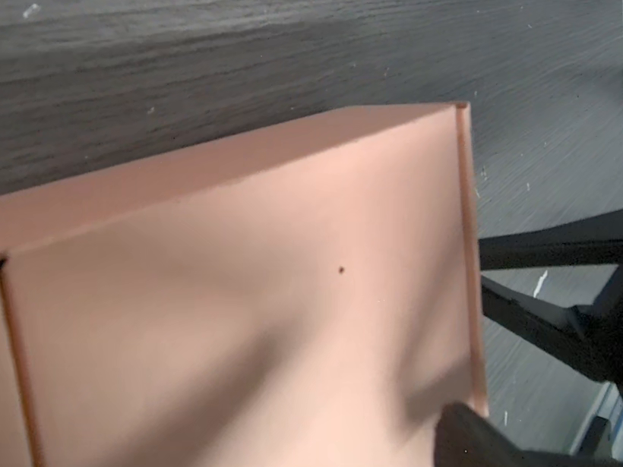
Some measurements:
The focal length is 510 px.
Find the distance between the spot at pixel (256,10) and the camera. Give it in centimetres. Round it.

16 centimetres.

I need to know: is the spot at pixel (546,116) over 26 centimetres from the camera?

Yep.

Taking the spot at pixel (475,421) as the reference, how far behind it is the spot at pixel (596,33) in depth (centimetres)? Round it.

39 centimetres.

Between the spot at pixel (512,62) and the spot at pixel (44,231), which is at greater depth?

The spot at pixel (512,62).

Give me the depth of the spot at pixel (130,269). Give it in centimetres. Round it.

8 centimetres.

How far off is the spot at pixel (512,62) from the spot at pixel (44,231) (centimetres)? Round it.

32 centimetres.

